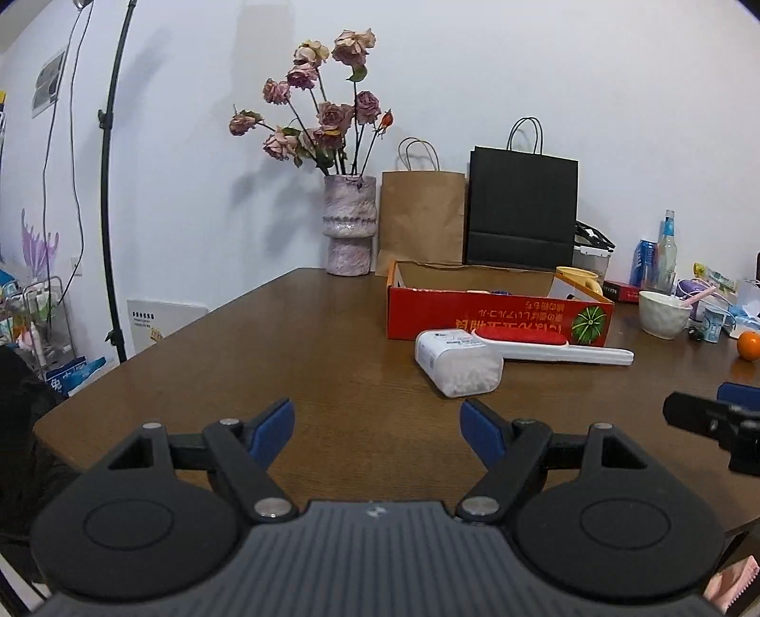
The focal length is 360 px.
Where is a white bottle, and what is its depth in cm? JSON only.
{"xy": [460, 363], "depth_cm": 32.0}
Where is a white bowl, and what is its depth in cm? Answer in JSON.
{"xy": [663, 318], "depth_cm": 47.7}
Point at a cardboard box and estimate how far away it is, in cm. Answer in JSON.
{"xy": [428, 296], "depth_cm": 43.7}
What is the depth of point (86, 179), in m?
0.997
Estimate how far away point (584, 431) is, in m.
0.263
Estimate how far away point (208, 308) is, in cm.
105.9
